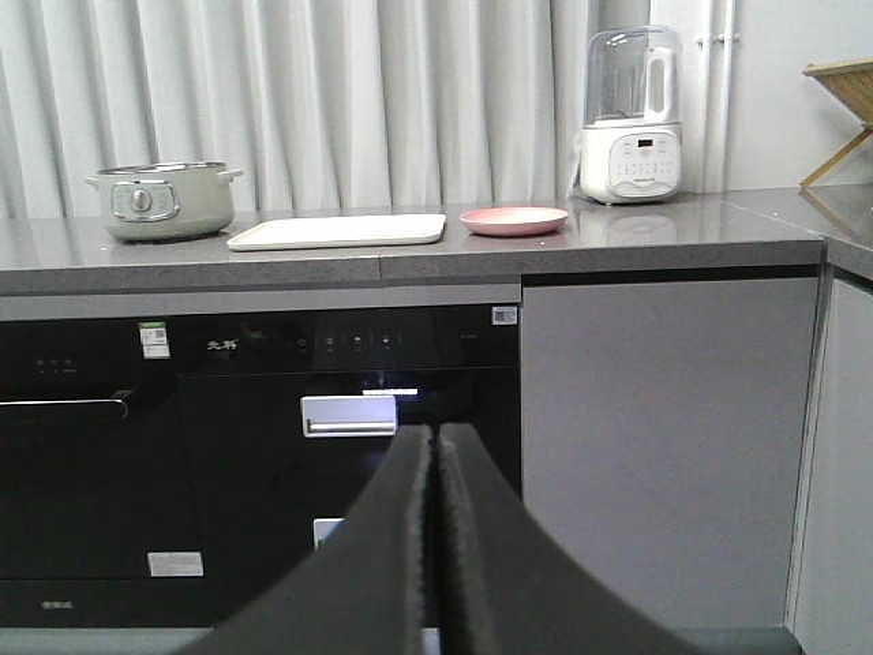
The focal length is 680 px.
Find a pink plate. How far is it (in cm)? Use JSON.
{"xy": [486, 224], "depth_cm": 116.1}
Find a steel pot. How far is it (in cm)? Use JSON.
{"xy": [153, 201], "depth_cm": 124.1}
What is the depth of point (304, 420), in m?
1.174
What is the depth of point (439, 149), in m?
1.656
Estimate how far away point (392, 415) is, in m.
1.163
